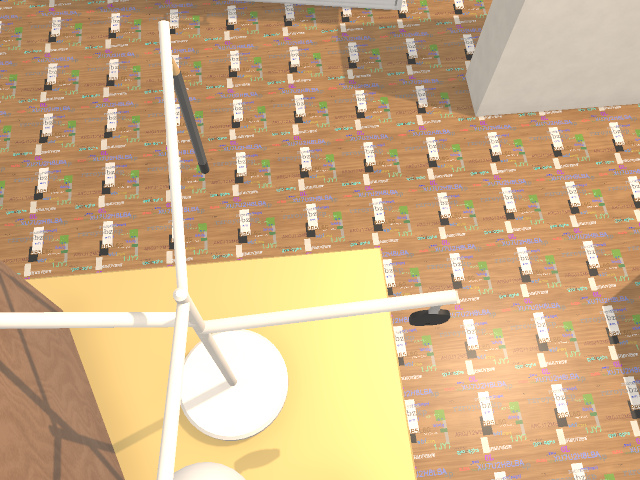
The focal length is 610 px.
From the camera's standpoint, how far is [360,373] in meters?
0.605

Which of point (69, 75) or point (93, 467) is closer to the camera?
point (93, 467)

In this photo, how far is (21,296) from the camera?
1.670ft

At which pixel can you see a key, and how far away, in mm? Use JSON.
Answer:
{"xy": [429, 317], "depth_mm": 429}

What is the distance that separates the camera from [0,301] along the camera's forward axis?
17.83 inches

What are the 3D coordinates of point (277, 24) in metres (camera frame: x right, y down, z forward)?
(-0.129, -0.656, 1.866)

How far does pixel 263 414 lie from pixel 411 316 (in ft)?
0.704

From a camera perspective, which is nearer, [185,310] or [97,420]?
[185,310]

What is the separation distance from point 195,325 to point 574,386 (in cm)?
128.7

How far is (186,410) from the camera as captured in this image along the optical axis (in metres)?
0.574

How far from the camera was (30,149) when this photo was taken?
5.495 ft

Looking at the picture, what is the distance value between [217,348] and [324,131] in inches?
51.80

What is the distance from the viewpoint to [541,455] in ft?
4.529

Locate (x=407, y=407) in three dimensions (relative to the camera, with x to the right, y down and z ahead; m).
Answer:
(0.202, 0.387, 1.417)

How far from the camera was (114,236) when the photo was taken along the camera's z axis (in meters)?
1.576

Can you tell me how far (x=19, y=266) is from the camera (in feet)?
5.048

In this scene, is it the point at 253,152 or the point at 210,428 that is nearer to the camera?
the point at 210,428

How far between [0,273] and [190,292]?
0.194 m
